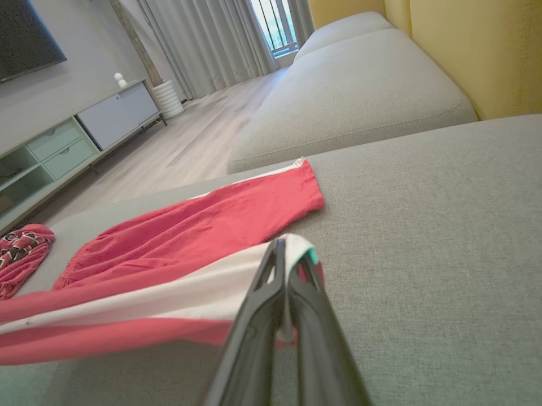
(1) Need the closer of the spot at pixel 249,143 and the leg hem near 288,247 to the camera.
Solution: the leg hem near 288,247
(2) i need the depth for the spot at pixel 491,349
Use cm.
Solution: 15.4 cm
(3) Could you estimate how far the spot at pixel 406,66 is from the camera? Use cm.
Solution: 73.2 cm
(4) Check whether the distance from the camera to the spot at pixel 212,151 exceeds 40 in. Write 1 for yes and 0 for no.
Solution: 1
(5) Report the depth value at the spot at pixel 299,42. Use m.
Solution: 3.394 m
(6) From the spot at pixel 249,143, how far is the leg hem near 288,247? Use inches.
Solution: 24.5 in
